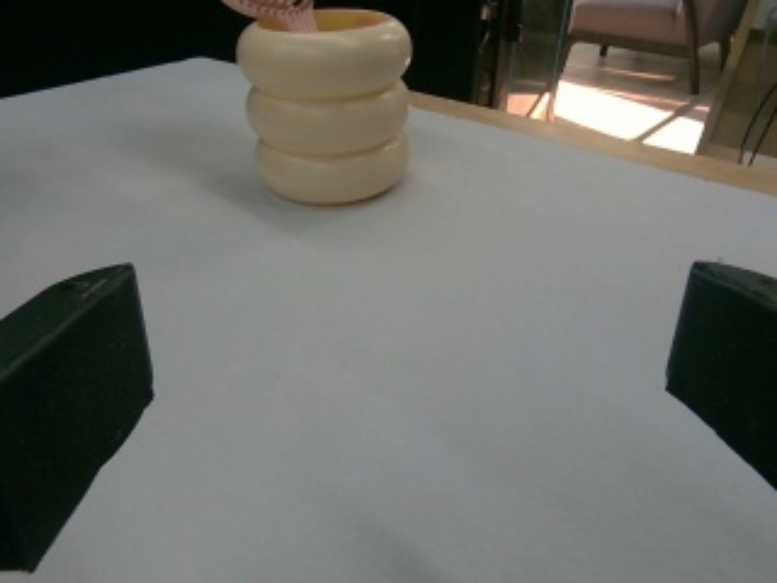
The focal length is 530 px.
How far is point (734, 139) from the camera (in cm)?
129.5
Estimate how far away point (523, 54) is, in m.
1.761
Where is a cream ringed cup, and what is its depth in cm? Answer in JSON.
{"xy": [329, 110], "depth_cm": 29.5}
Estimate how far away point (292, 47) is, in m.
0.275
